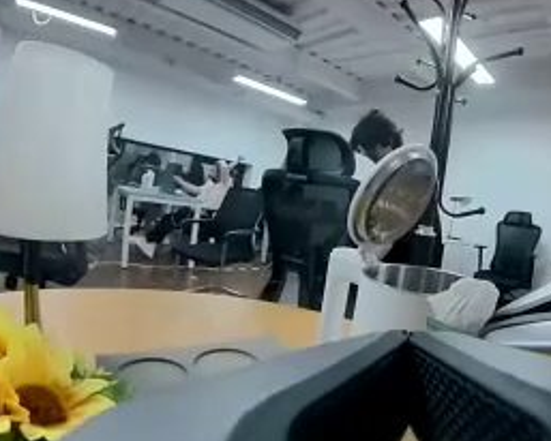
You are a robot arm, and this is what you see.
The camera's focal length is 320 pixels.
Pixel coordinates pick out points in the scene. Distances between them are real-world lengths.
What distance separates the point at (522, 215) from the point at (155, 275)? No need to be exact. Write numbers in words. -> Three hundred eighty-one centimetres
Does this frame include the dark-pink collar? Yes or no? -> No
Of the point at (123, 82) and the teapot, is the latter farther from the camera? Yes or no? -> No
